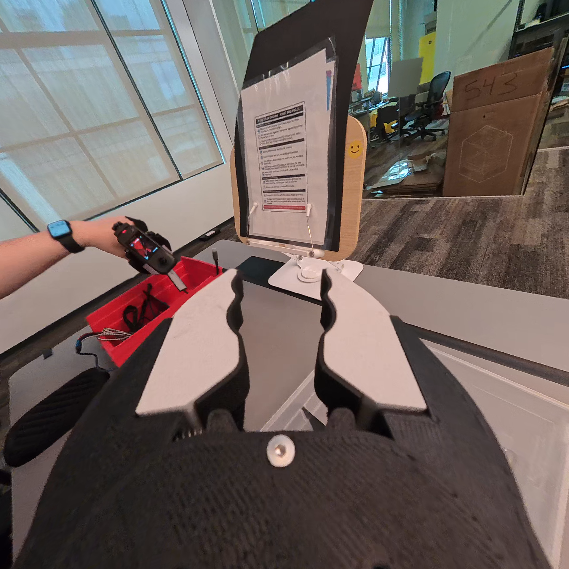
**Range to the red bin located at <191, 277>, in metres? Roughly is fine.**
Approximately 0.75 m.

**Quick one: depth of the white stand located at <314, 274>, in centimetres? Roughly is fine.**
Approximately 63 cm.

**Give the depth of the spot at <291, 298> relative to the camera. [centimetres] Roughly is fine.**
Approximately 59 cm.

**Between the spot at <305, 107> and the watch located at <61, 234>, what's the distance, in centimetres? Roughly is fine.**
Approximately 51 cm.

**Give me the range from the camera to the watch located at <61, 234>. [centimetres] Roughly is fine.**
Approximately 46 cm.

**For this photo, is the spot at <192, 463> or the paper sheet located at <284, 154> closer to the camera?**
The spot at <192, 463>.

